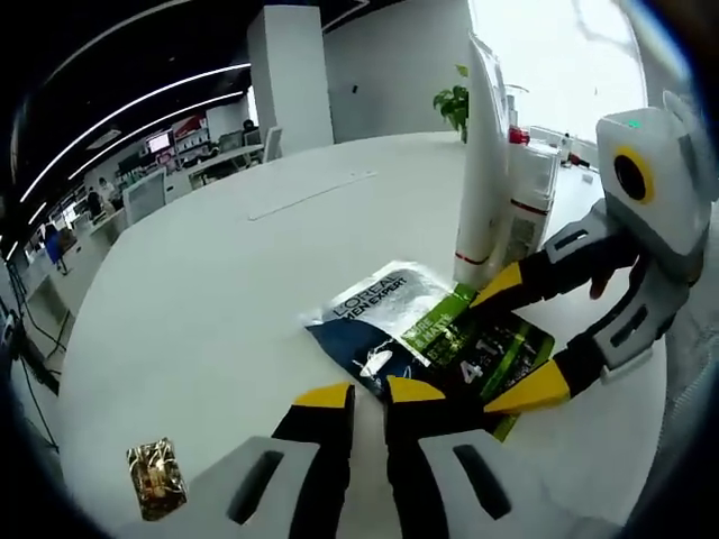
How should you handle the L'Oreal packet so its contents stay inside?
Grip it gently without squeezing.
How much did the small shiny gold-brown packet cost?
I can't tell its price from the photo.
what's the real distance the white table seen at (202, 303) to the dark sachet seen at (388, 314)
0.184m
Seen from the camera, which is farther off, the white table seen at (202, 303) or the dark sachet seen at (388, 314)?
The white table
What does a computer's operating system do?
It manages the computer's hardware and lets other programs run.
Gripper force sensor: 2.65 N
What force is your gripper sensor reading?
2.65 N
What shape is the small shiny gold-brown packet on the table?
Roughly rectangular.
